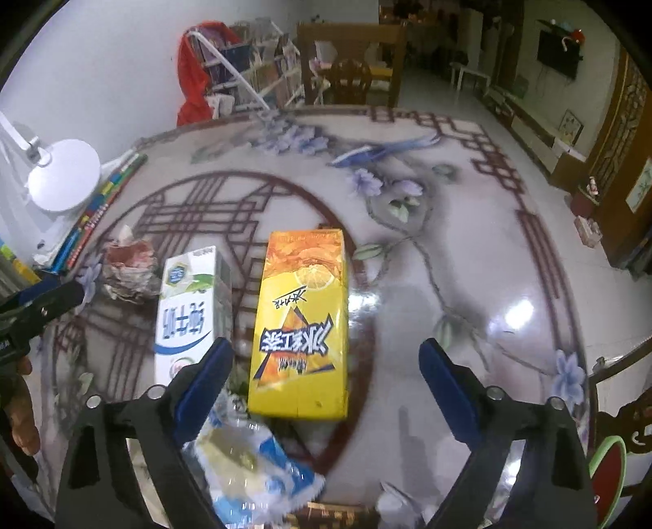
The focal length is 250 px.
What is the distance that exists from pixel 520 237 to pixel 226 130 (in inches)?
20.26

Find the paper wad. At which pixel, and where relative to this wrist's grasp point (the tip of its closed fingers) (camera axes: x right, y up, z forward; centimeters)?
(128,271), offset (-18.0, 3.9, 4.6)

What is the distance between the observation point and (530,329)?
0.547 feet

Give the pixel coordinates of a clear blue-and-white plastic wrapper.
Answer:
(253,460)

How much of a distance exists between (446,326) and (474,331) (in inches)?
1.01

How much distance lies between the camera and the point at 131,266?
0.181 meters

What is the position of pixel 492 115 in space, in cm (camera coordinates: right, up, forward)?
(216.3, 206.2, 222.2)

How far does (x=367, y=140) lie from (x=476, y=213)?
194 mm

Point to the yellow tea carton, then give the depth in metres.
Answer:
(302, 322), 0.150 metres

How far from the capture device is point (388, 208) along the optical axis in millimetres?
251

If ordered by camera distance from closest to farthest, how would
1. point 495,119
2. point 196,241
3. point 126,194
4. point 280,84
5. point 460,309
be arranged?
point 460,309, point 196,241, point 126,194, point 280,84, point 495,119

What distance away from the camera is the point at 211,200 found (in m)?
0.283

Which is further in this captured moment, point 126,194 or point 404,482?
point 126,194

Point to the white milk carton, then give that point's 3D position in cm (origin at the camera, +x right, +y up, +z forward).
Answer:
[192,309], at (-9.5, -2.5, 15.8)

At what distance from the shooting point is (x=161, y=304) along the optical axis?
0.533ft

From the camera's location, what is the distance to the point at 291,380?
0.131m

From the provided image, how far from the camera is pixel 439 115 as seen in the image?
1.292ft

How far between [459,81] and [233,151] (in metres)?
4.356

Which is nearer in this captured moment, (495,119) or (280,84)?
(280,84)

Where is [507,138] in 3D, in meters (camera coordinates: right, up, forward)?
(1.948, 1.461, 1.868)

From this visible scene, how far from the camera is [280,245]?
0.602 ft
